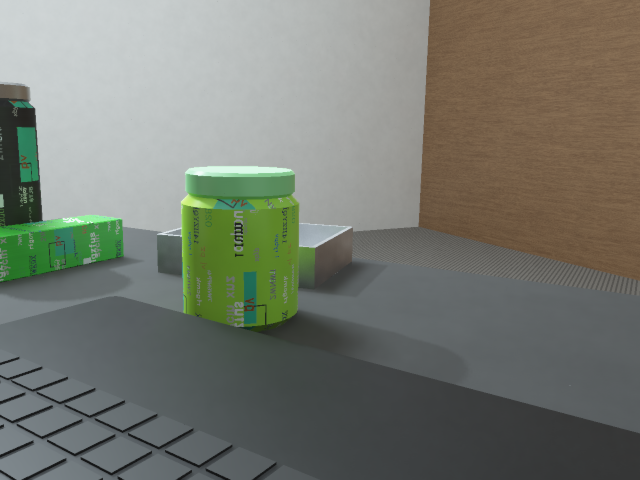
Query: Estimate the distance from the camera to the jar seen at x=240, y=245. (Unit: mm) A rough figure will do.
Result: 336 mm
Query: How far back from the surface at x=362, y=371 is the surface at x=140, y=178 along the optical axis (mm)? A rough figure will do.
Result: 3433 mm
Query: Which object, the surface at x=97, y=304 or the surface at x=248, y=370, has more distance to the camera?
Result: The surface at x=97, y=304
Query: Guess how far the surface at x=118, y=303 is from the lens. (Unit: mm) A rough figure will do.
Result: 365 mm
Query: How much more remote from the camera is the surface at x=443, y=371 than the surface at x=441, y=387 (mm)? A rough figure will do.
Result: 47 mm
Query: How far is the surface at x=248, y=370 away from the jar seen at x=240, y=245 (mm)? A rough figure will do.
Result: 89 mm
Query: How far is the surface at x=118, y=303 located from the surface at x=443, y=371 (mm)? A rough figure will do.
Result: 200 mm
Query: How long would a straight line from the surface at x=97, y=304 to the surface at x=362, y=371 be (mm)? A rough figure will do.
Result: 182 mm
